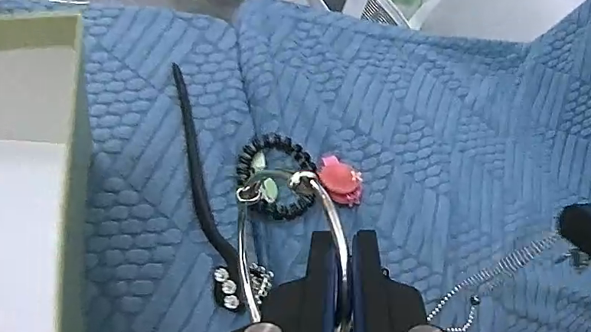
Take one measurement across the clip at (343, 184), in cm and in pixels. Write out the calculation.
Physical span: about 3.5 cm
Edge pixels: (317, 166), (361, 197)
Span in the image = sqrt((361 - 317)^2 + (197 - 166)^2) = 54 px
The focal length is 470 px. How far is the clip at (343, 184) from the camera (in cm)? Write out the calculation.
Distance from the camera = focal length * physical span / span in the image = 470 * 3.5 / 54 = 30.5 cm
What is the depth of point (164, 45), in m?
0.323
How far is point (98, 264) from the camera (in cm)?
22.1
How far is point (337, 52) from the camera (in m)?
0.396
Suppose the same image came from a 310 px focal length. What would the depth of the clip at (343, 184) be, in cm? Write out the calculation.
Distance from the camera = focal length * physical span / span in the image = 310 * 3.5 / 54 = 20.1 cm
